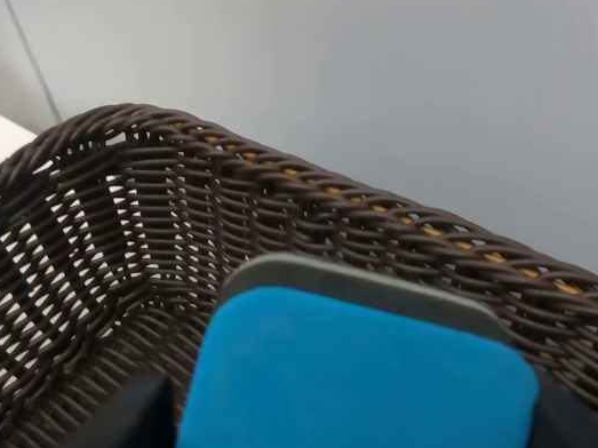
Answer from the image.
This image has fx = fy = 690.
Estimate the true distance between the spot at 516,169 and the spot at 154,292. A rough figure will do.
17 cm
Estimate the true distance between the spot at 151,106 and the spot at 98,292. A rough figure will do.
8 cm
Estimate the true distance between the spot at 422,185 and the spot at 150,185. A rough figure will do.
11 cm
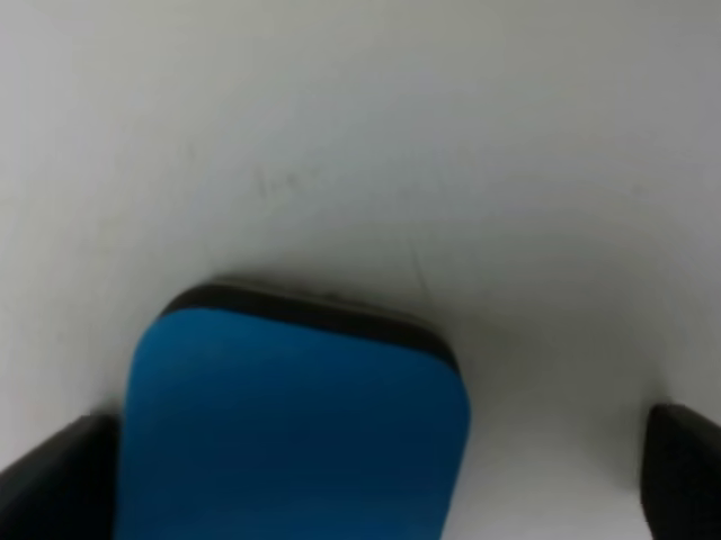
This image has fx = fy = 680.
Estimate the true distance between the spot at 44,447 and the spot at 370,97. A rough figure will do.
7 cm
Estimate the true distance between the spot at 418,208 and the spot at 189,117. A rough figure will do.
4 cm
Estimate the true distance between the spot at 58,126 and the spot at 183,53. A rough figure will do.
2 cm
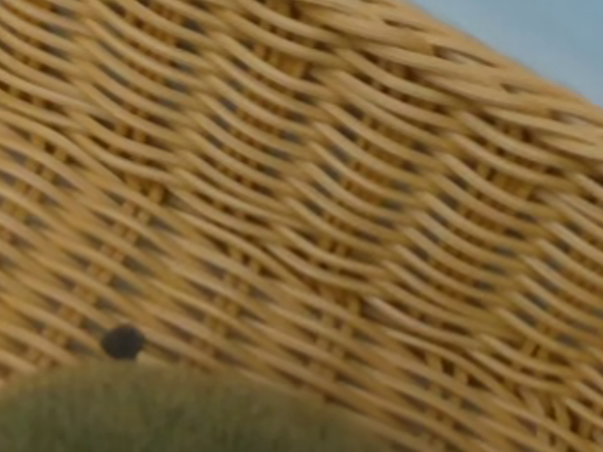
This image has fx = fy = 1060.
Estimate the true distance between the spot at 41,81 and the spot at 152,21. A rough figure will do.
3 cm
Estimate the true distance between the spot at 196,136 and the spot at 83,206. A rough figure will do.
3 cm
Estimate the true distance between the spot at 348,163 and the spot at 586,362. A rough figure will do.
6 cm
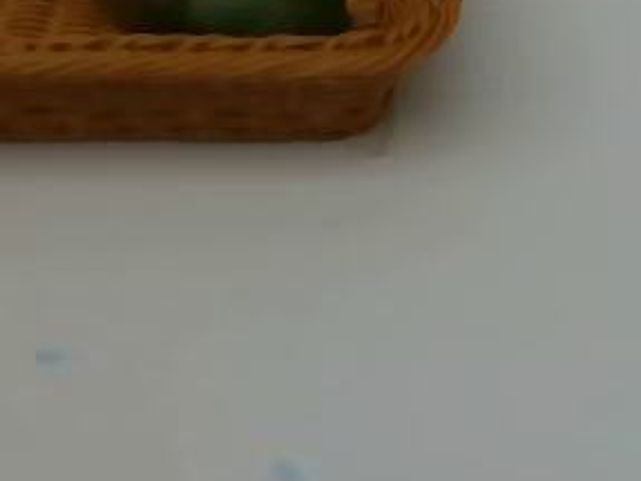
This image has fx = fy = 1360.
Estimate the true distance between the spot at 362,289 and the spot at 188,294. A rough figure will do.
6 cm
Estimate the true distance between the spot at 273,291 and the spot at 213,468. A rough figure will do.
8 cm
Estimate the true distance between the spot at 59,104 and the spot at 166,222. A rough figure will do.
6 cm
